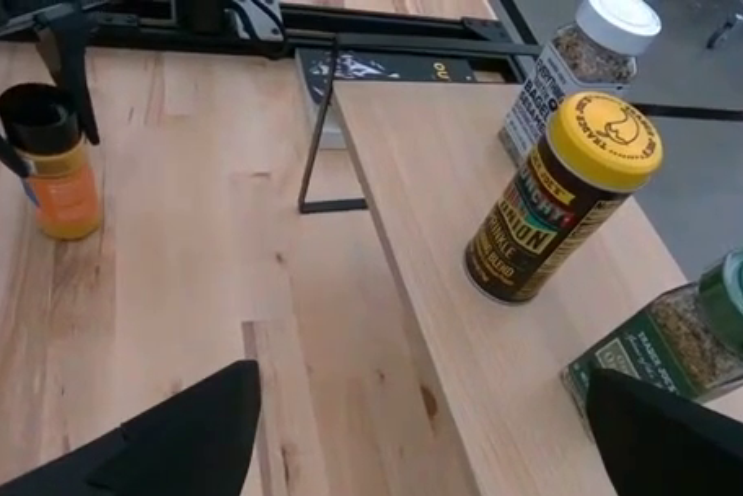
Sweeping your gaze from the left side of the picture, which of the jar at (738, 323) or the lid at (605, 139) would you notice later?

the jar

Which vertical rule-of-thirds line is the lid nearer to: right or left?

right

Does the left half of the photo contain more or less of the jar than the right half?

less

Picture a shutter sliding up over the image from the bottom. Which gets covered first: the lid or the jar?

the jar

